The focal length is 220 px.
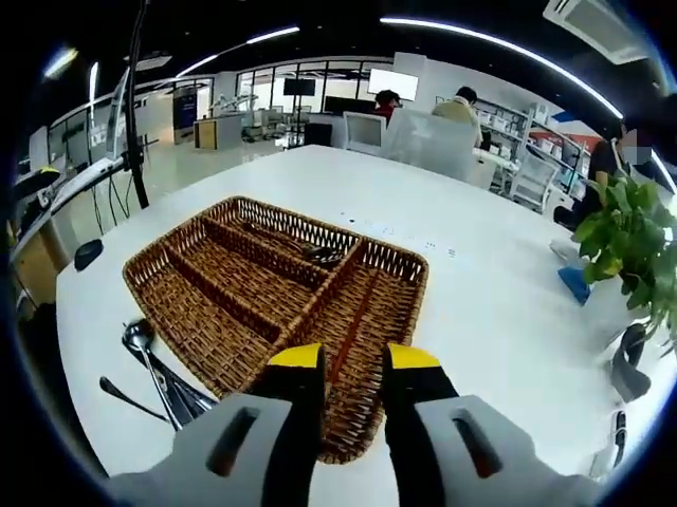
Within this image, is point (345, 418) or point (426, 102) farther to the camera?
point (426, 102)

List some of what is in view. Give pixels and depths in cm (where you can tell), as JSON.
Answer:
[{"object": "wicker tray", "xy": [158, 279]}, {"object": "brown-handled utensil", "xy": [347, 343], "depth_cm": 21.9}, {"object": "potted plant", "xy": [624, 238]}, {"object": "white table", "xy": [508, 297], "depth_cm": 31.2}]

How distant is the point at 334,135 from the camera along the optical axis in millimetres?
4151

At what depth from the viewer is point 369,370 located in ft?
0.647

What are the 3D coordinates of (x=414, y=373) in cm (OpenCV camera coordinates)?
(2.6, 5.3, 7.9)

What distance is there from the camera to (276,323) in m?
0.184

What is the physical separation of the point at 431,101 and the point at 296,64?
344.7 centimetres

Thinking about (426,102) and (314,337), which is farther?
(426,102)

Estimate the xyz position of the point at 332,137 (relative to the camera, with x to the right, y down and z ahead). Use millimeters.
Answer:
(-363, -2227, 4197)

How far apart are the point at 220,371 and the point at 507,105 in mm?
5391

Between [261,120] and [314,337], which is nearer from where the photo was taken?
[314,337]

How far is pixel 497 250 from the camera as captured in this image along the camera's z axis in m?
0.429

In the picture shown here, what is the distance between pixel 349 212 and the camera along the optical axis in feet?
1.537

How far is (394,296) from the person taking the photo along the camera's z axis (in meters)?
0.284

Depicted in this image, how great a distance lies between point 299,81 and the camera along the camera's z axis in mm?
3189

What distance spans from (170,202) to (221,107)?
535.7cm

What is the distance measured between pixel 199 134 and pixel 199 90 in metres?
1.698

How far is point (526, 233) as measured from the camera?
0.535 m
